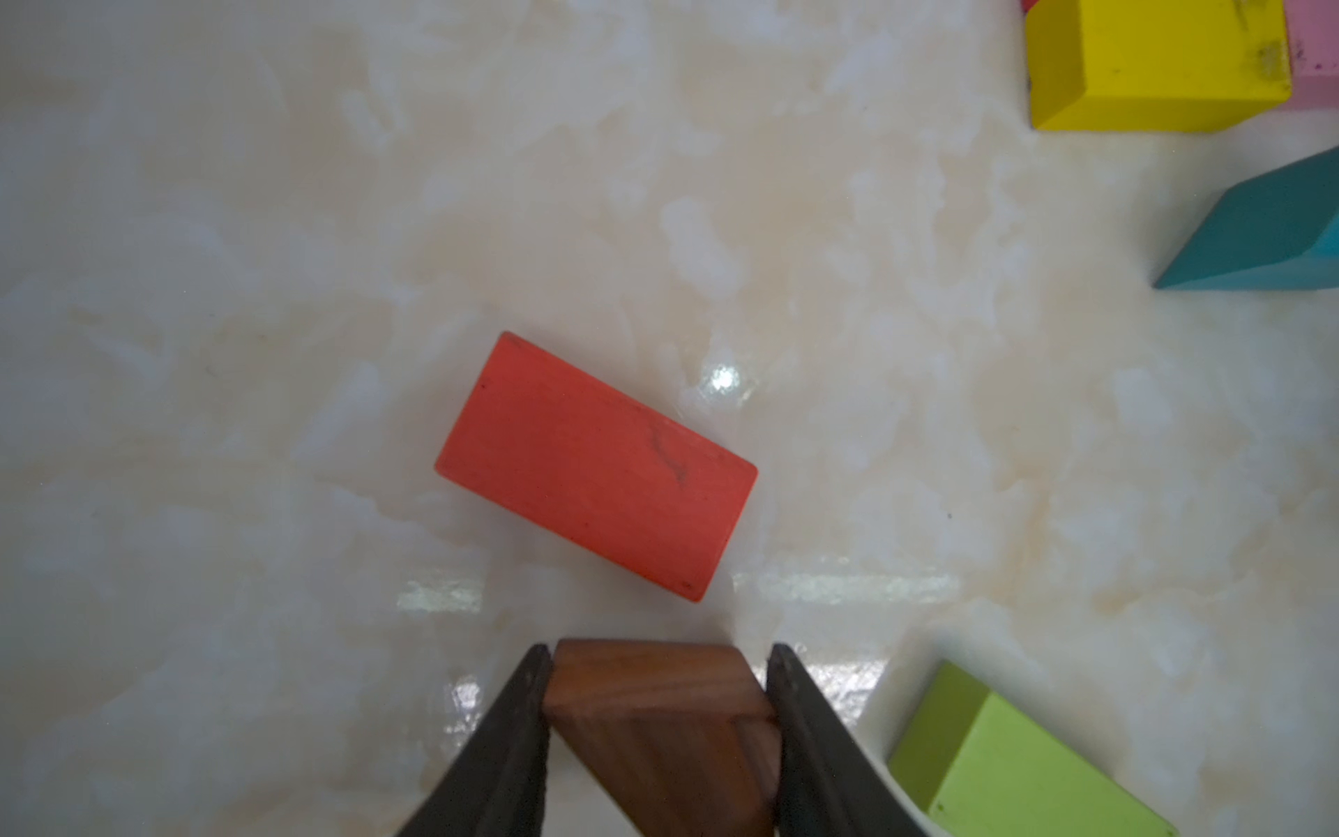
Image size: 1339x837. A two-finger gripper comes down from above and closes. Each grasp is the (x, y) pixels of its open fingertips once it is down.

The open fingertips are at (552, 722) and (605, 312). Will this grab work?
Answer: No

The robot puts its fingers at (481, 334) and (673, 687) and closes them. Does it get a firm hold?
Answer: No

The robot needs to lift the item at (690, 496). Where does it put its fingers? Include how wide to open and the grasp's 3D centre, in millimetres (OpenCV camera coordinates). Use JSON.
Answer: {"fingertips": [[484, 302], [718, 616]], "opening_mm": 84, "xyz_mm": [-13, 12, 105]}

